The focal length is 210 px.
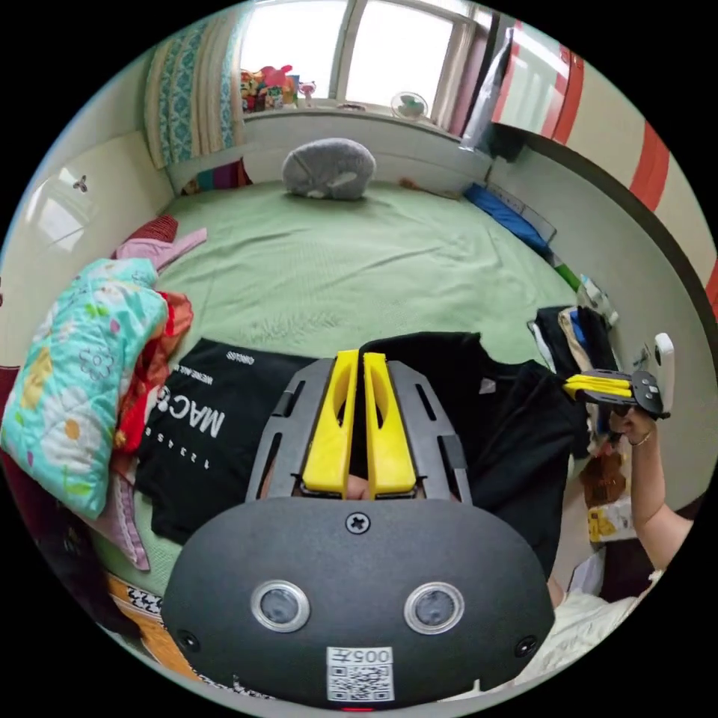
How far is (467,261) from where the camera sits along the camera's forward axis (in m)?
0.652

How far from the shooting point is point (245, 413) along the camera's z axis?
301mm

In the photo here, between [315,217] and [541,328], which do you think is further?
[315,217]

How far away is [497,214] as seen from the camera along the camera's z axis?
3.335 feet

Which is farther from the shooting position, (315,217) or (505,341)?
(315,217)

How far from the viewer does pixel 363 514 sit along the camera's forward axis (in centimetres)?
4.9

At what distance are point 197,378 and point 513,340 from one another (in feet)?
2.438

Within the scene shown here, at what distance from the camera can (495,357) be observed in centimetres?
45.0

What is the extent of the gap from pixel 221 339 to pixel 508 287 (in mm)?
867

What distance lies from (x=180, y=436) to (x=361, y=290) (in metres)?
0.479

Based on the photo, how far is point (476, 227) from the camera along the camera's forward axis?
866mm

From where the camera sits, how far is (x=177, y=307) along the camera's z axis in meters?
0.404

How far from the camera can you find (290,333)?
0.400 m

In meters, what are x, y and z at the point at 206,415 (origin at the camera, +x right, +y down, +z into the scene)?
(-0.261, 0.088, 0.292)

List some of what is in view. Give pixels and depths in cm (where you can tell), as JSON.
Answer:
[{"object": "black short sleeve shirt", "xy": [487, 426]}, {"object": "green bed", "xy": [359, 262], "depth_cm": 54.2}, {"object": "grey plush cushion", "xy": [329, 169]}]

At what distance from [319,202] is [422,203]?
1.876 ft

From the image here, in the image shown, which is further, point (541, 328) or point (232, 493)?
point (541, 328)

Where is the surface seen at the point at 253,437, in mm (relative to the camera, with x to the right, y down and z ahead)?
(-165, 112, 283)
